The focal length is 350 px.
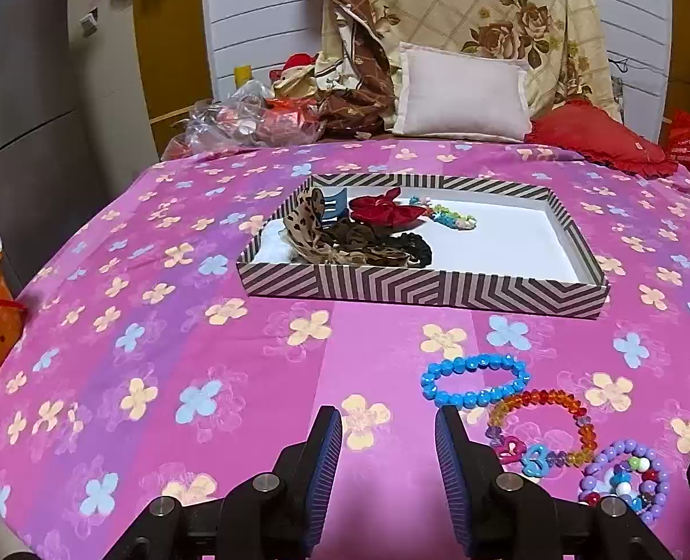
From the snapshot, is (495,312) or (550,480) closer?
(550,480)

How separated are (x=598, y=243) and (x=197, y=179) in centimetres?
71.6

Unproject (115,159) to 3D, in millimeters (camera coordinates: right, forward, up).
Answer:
(-1114, 1364, 610)

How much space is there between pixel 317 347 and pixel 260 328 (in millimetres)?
57

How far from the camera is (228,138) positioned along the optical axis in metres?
0.91

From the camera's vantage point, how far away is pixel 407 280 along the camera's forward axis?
10.72 inches

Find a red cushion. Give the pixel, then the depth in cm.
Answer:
[599, 142], 64.2 cm

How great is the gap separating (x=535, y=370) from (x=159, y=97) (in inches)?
61.39

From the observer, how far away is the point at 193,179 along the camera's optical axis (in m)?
0.68

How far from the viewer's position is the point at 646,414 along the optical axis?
0.17m

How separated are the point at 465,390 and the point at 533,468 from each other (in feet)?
0.23

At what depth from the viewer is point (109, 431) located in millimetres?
215

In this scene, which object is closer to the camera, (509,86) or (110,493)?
(110,493)

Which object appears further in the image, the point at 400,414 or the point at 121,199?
the point at 121,199

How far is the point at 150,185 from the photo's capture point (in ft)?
2.22

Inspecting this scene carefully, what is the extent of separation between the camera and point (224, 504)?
0.215 feet

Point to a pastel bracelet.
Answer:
(453, 219)

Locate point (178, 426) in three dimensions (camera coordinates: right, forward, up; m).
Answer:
(-0.122, 0.215, -0.099)

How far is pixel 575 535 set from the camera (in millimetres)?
48

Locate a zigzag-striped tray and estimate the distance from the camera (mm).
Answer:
(430, 290), 274 mm
